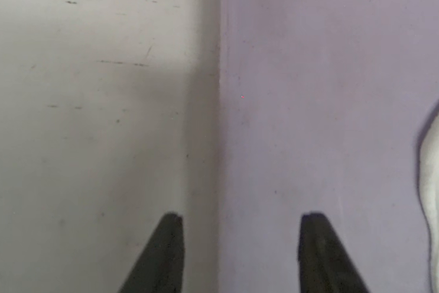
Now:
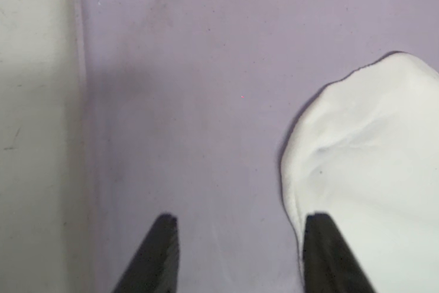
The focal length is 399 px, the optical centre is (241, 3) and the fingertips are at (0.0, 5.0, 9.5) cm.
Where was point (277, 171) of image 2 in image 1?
[415, 155]
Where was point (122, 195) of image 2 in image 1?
[248, 141]
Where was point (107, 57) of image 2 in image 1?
out of view
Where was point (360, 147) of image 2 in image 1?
out of view
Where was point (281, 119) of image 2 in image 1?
[425, 98]
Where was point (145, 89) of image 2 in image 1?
[281, 32]
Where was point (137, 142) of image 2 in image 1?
[268, 88]
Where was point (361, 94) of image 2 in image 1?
out of view
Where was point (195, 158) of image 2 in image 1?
[327, 120]
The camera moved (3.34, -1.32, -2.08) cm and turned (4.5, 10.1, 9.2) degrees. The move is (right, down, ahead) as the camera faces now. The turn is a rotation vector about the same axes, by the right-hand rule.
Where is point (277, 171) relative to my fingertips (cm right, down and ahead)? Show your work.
In image 1: (415, 155)
Lens distortion: small
With the camera's turn undone = (415, 155) rotated by (-4.5, -10.1, -9.2) degrees = (364, 157)
Disparity in x = 364 − 277 = 87 px
Pixels from centre = 364 − 241 = 123 px
Depth = (focal length × move right − pixels from centre × move ahead) ÷ disparity = (399 × 3.34 − 123 × (-2.08)) ÷ 87 = (1332.66 − (-255.84)) ÷ 87 = 1588.5 ÷ 87 = 18.3 cm
Right of the camera ≈ 1.6 cm
Down from the camera ≈ 7.2 cm
Offset = (right, down, depth) − fingertips = (1.6, 7.2, 18.3) − (0.0, 5.0, 9.5) = (1.6, 2.2, 8.8) cm
Between the fingers? no
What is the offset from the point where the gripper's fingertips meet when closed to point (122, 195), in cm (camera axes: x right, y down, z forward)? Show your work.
In image 1: (248, 141)
Lens distortion: small
With the camera's turn undone = (248, 141) rotated by (-4.5, -10.1, -9.2) degrees = (202, 181)
Disparity in x = 202 − 122 = 80 px
Pixels from centre = 202 − 241 = -39 px
Depth = (focal length × move right − pixels from centre × move ahead) ÷ disparity = (399 × 3.34 − (-39) × (-2.08)) ÷ 80 = (1332.66 − 81.12) ÷ 80 = 1251.54 ÷ 80 = 15.6 cm
Right of the camera ≈ -4.7 cm
Down from the camera ≈ 7.0 cm
Offset = (right, down, depth) − fingertips = (-4.7, 7.0, 15.6) − (0.0, 5.0, 9.5) = (-4.7, 2.0, 6.1) cm
Between the fingers? no
